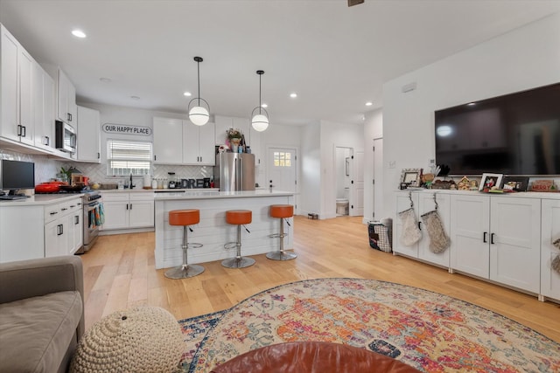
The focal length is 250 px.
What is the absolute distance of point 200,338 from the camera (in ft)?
5.92

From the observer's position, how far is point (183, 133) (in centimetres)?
601

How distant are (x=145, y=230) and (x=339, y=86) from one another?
5013mm

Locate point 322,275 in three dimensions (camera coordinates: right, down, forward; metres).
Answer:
(0.50, 1.05, 2.97)

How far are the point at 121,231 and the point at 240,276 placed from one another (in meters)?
3.72

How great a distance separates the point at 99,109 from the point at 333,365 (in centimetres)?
662

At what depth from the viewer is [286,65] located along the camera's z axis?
376cm

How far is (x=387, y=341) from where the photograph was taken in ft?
5.85

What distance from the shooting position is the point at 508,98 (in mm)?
2875

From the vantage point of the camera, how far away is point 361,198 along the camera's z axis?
7578 millimetres

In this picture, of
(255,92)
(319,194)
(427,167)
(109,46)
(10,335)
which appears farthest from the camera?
(319,194)

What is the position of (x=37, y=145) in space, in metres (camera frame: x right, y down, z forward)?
(-3.01, -0.51, 3.12)

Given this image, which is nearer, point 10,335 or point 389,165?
point 10,335

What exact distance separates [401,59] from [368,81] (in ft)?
2.61

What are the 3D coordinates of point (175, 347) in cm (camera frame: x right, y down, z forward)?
(-60, 92, 144)

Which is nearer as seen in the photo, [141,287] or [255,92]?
[141,287]

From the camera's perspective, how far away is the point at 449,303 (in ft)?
7.55

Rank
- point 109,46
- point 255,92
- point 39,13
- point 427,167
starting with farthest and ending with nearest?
1. point 255,92
2. point 427,167
3. point 109,46
4. point 39,13

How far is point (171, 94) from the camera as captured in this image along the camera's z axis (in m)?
4.96

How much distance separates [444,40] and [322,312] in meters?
3.44

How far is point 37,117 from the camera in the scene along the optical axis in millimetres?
3121

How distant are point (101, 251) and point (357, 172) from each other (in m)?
6.29

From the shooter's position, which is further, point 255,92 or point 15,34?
point 255,92
